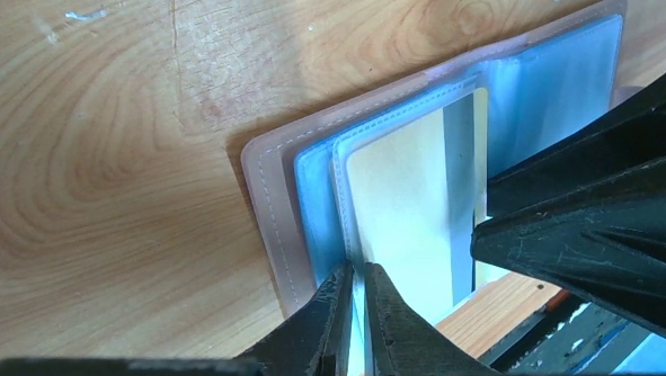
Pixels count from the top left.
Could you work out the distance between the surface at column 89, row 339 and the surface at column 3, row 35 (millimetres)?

Measured in 3D, the distance from the surface at column 89, row 339 to the surface at column 3, row 35 is 70 mm.

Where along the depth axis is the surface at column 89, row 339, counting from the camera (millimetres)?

In this image, the depth of the surface at column 89, row 339 is roughly 120 mm.

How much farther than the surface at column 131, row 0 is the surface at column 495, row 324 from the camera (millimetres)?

Depth-wise, the surface at column 495, row 324 exceeds the surface at column 131, row 0 by 133 mm.

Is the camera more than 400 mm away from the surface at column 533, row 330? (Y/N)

N

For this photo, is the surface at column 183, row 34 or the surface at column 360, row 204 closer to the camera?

Of the two, the surface at column 183, row 34 and the surface at column 360, row 204, the one nearest the camera is the surface at column 183, row 34.

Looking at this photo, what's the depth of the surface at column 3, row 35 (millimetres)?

The estimated depth of the surface at column 3, row 35 from the camera is 90 mm.

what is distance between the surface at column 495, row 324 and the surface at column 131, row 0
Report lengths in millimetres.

distance from the surface at column 495, row 324 to the surface at column 131, row 0 is roughly 206 mm

